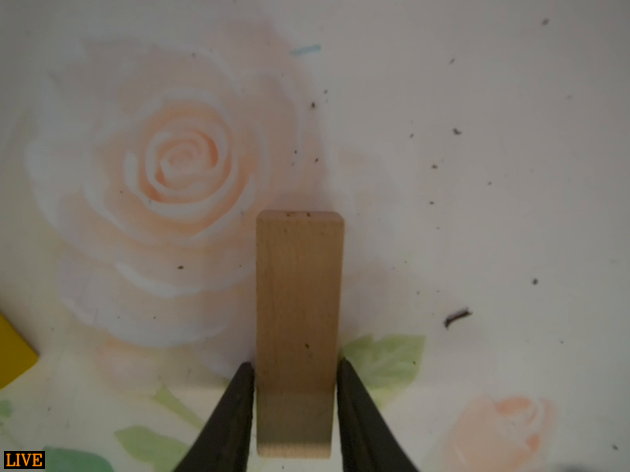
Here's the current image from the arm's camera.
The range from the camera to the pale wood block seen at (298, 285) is 77 mm.
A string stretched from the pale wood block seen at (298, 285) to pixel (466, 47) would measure 84 mm.
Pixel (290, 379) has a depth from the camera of 83 mm.
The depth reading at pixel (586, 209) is 95 mm.
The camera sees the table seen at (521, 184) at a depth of 91 mm.
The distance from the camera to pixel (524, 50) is 83 mm.
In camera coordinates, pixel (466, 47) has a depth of 82 mm.
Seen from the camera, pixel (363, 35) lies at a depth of 79 mm.
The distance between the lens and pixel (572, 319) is 103 mm.
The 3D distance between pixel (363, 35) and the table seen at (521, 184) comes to 68 mm.
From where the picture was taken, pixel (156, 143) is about 80 mm away.
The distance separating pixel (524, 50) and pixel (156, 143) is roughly 117 mm.
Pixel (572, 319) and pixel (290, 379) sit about 103 mm from each other.
